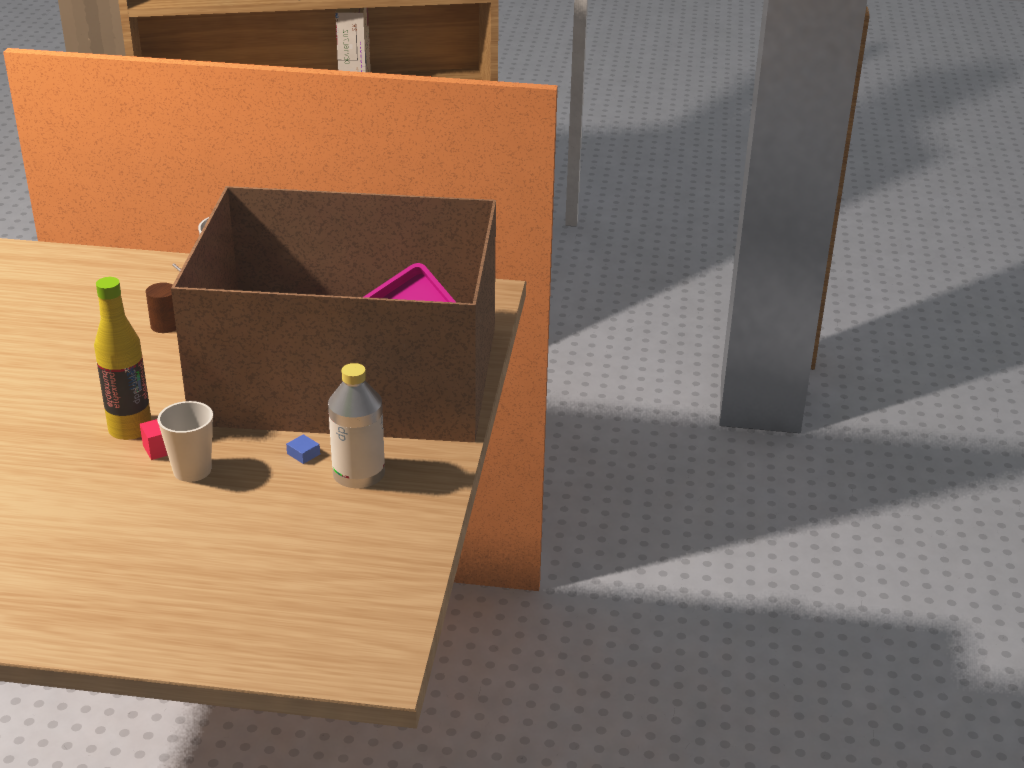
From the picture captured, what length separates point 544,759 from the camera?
278.3cm

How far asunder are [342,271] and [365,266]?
3.7 cm

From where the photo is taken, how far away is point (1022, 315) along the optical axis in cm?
415.0

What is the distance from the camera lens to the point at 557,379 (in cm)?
384.6

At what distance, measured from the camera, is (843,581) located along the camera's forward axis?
321.2 cm

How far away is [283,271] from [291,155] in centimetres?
48.1

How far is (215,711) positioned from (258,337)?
3.800 feet

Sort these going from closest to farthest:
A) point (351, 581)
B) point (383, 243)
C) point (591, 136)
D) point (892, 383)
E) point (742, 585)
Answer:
point (351, 581)
point (383, 243)
point (742, 585)
point (892, 383)
point (591, 136)

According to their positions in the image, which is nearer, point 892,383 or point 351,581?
point 351,581

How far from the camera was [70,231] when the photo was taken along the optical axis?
2.826 meters

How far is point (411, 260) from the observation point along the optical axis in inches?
87.80

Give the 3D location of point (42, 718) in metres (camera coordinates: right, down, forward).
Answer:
(-0.900, 0.641, 2.848)

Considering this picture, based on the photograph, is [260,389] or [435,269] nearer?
[260,389]

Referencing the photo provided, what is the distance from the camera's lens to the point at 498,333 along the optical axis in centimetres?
227.7

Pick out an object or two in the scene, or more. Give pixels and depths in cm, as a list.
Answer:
- block (303, 449): 199.2 cm
- bottle (120, 365): 196.8 cm

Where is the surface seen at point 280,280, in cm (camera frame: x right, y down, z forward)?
(-35.3, -15.8, 226.8)

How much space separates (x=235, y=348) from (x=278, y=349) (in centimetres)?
5.8

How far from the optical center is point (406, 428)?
6.684 feet
